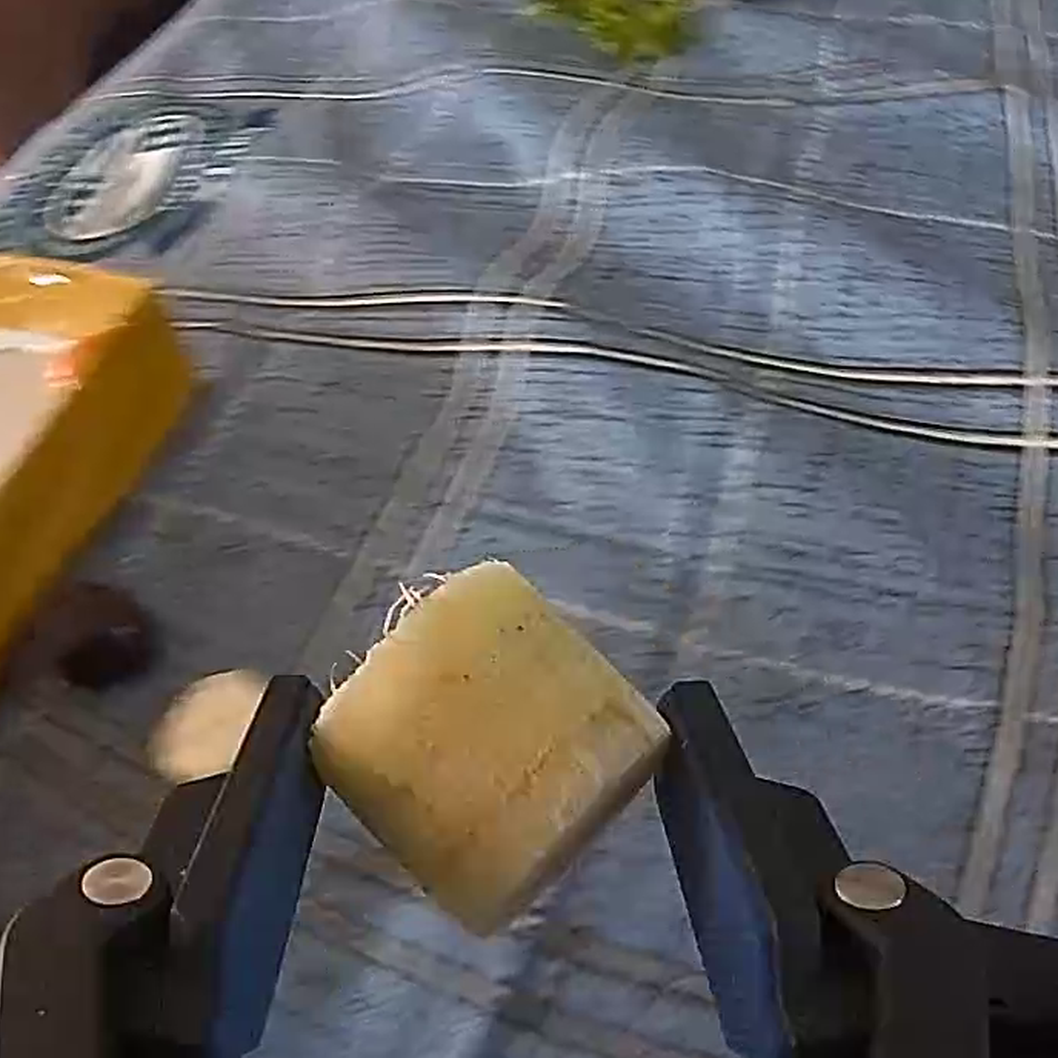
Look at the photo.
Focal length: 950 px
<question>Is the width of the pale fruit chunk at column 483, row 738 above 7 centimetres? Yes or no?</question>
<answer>No</answer>
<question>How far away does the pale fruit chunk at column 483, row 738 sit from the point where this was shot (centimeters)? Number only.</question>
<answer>10.3</answer>
